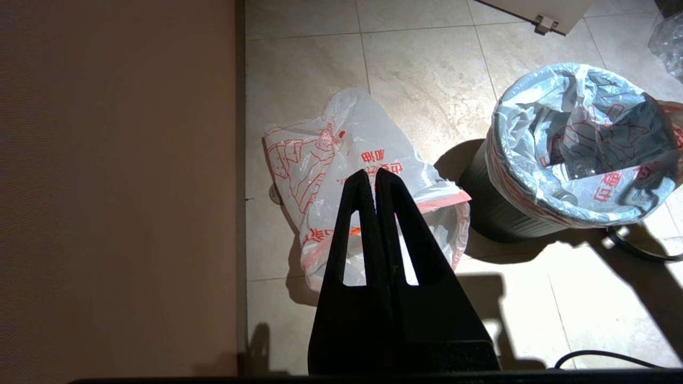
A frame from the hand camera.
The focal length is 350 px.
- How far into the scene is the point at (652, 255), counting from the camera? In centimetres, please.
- 69.4 centimetres
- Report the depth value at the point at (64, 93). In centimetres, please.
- 19.1 centimetres
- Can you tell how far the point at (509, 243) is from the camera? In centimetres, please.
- 69.5 centimetres
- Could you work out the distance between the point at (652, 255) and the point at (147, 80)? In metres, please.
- 0.919 metres
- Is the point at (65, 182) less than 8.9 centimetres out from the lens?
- no
